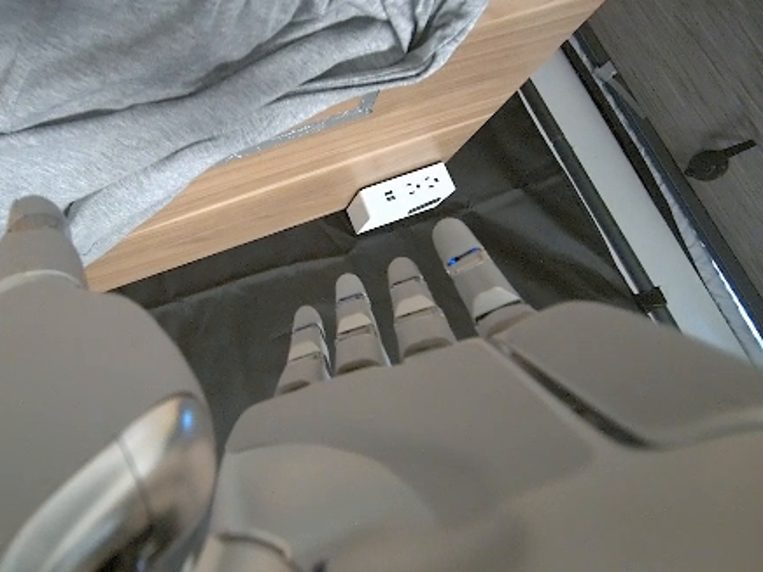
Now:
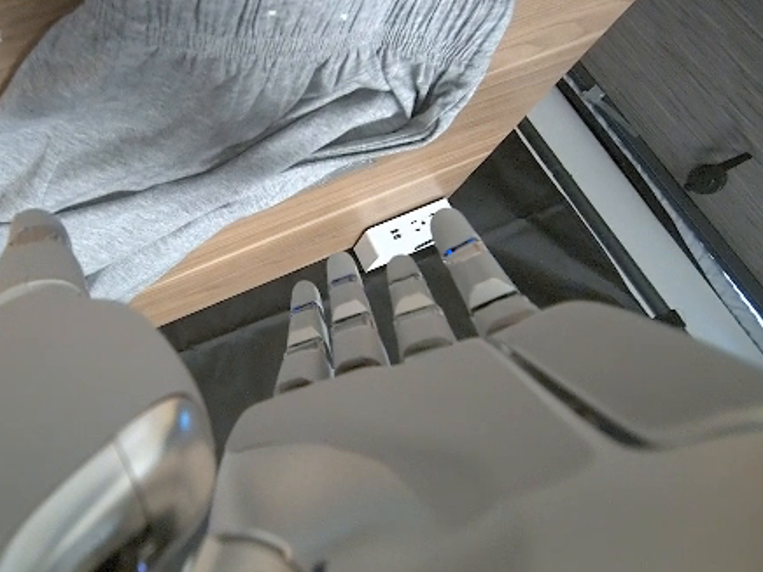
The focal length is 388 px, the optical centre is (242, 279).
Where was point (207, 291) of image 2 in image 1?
[195, 242]
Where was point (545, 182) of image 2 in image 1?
[544, 153]
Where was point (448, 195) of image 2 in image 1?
[446, 159]
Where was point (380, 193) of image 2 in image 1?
[375, 150]
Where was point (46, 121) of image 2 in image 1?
[15, 19]
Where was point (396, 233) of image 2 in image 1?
[390, 195]
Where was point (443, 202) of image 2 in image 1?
[440, 166]
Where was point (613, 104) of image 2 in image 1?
[623, 80]
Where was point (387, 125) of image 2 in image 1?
[382, 59]
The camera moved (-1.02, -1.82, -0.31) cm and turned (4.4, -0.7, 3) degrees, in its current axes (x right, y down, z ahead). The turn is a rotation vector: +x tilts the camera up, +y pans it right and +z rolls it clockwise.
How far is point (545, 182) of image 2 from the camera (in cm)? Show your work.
Match in image 1: (544, 153)
Lens distortion: small, but non-square pixels can throw off triangulation
Depth ≈ 62.6 cm
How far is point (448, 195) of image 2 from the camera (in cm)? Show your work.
Match in image 1: (446, 159)
Lens distortion: small, but non-square pixels can throw off triangulation
Depth ≈ 61.2 cm
